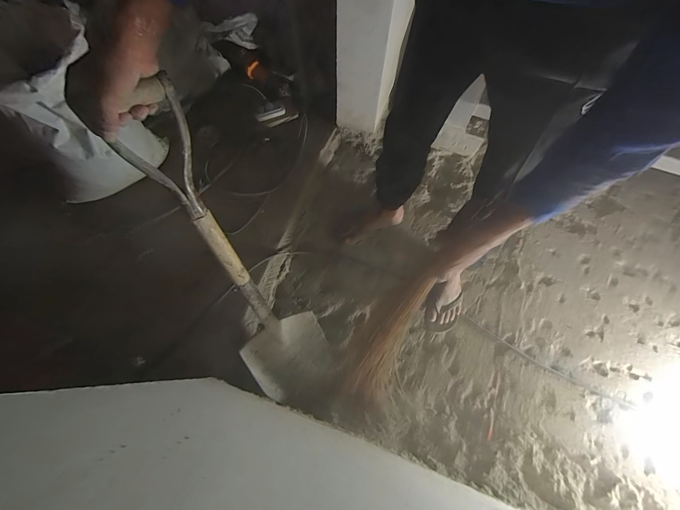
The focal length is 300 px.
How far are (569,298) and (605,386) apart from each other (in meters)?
0.283

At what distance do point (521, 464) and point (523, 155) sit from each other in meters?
0.854

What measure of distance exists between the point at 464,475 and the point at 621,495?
1.457 ft

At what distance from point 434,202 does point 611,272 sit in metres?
0.667

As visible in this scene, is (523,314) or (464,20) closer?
(464,20)

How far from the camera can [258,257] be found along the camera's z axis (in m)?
1.024

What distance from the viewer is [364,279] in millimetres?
1047

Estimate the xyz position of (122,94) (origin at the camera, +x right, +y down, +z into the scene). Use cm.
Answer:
(-27.4, -20.2, 38.0)

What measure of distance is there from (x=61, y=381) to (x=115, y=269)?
35.1 cm

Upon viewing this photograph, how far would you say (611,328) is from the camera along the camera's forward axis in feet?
3.287

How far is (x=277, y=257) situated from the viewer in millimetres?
1031

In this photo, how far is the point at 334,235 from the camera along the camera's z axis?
1.107 meters

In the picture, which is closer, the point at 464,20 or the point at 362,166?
the point at 464,20

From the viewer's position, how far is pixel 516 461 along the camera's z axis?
0.860 m

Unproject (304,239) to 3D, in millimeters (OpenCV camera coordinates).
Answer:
(-126, -55, 1080)

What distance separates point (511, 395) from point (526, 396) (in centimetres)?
4.7

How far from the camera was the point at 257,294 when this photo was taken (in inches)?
27.63

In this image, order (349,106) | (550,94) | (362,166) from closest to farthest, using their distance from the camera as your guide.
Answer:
(550,94) < (349,106) < (362,166)

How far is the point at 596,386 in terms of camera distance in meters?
0.939

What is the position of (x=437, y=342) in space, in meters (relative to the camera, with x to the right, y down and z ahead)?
(0.315, 0.282, 0.971)

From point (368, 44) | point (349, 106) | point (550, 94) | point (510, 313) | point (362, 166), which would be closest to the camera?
point (550, 94)

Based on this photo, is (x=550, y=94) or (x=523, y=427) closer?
(x=550, y=94)

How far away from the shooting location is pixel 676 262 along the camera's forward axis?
3.636 feet
